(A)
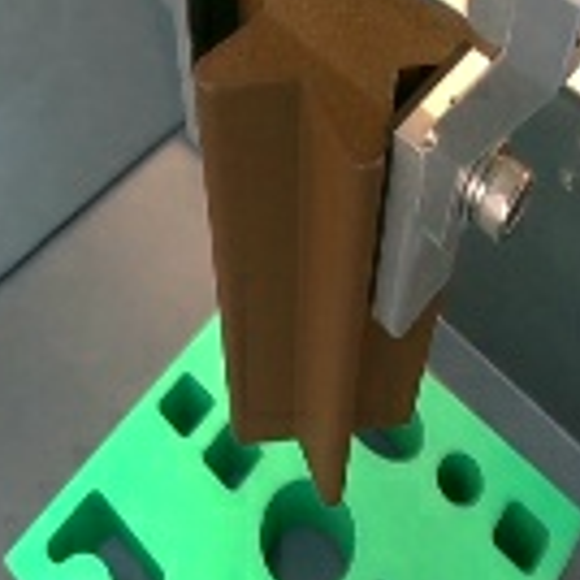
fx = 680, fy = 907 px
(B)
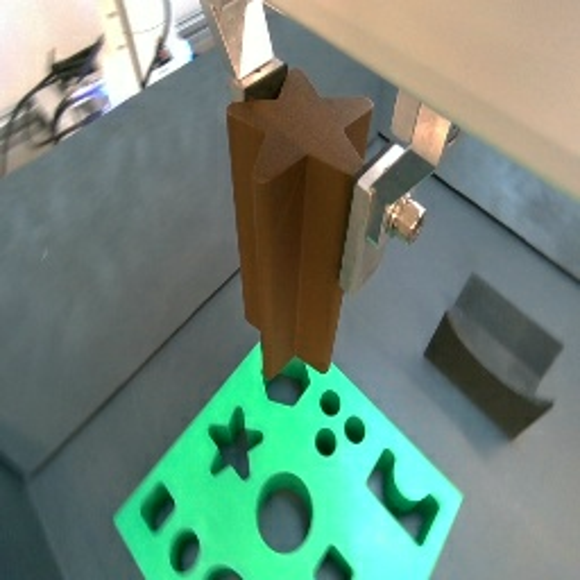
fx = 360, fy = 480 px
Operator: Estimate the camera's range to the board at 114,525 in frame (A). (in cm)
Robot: 39.1 cm
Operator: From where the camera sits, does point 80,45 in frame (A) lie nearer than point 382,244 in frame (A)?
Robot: No
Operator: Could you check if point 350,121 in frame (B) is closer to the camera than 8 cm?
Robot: No
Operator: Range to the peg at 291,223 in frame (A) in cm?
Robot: 13.4 cm
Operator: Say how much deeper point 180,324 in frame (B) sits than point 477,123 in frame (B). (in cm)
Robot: 39.1 cm
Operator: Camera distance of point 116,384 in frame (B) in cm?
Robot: 41.5 cm
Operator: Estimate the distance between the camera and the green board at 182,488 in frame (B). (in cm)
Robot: 32.7 cm
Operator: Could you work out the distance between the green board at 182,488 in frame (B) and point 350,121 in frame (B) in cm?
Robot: 29.6 cm
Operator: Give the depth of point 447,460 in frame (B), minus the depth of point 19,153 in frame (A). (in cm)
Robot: -10.9 cm
